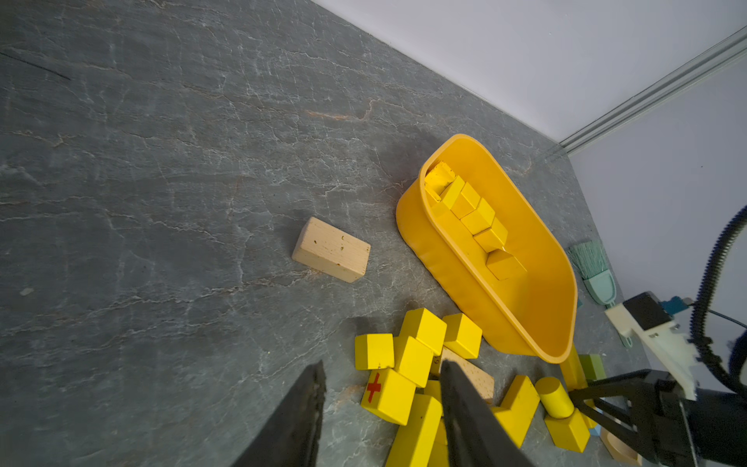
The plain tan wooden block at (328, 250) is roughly 4 centimeters across.
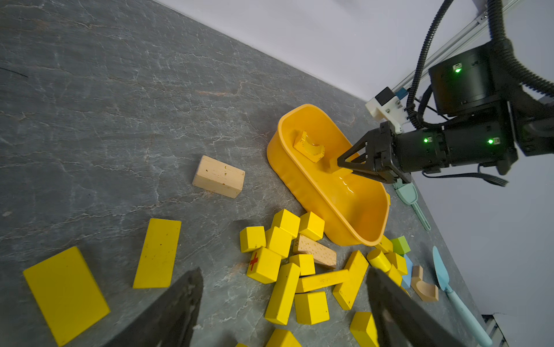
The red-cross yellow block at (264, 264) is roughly 4 centimeters across.
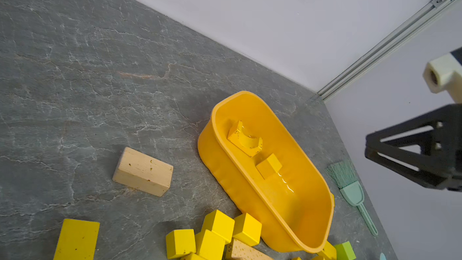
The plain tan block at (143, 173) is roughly 4 centimeters across.
